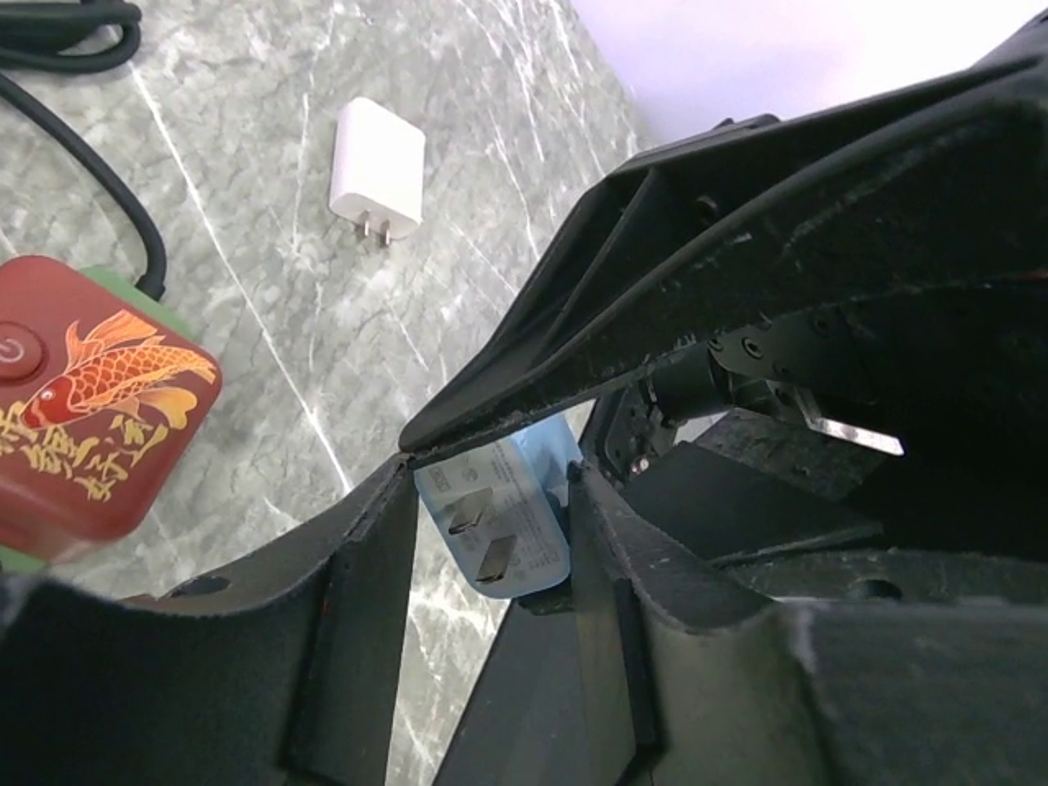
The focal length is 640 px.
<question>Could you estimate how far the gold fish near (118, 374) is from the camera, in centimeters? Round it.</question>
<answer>16 centimeters.</answer>
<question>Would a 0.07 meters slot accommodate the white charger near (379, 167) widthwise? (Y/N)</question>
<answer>Y.</answer>
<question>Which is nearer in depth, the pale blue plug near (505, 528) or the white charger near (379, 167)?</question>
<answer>The pale blue plug.</answer>
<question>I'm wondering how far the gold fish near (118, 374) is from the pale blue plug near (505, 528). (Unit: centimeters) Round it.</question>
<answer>10 centimeters.</answer>
